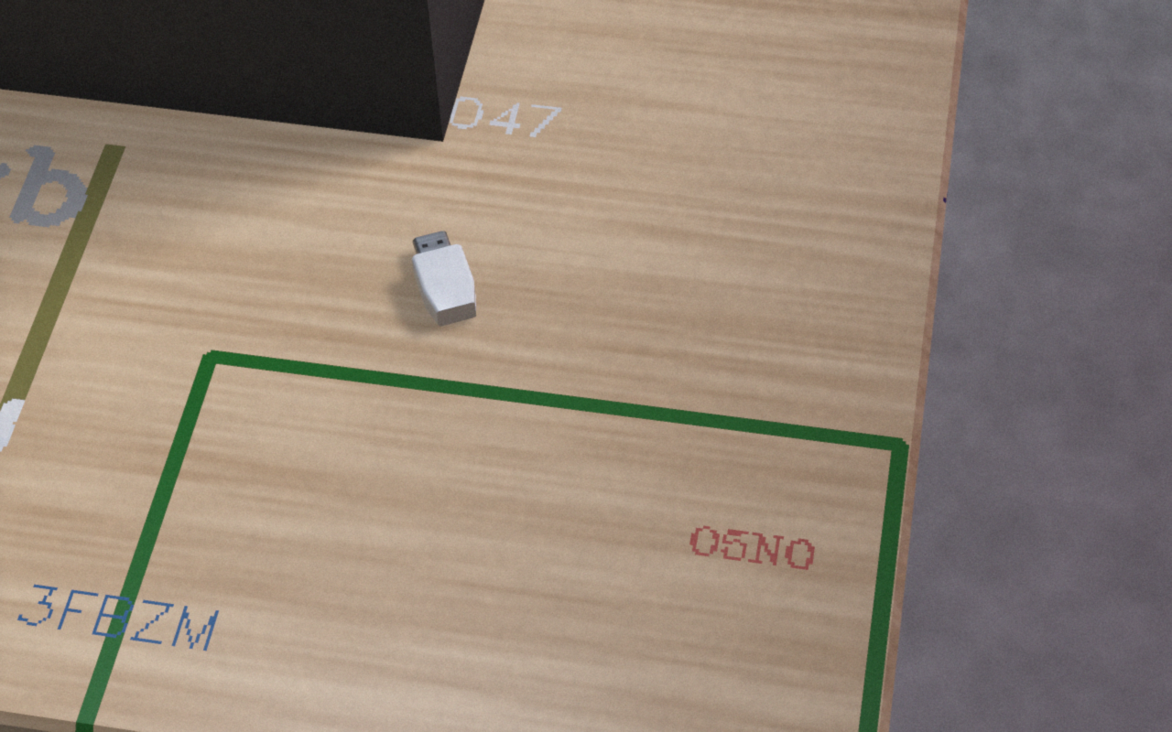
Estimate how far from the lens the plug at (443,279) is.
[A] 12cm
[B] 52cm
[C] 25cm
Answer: [B] 52cm
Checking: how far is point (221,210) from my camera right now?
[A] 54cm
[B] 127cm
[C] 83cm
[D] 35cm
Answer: [A] 54cm
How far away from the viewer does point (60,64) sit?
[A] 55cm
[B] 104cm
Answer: [A] 55cm
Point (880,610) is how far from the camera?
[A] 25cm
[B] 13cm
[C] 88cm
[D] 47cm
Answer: [D] 47cm
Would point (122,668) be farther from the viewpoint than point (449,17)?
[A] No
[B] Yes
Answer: [A] No
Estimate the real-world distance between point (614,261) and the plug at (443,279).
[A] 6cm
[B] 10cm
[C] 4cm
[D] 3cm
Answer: [C] 4cm
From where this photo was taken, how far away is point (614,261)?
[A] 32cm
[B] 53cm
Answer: [B] 53cm
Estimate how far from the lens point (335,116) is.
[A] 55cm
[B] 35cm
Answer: [A] 55cm
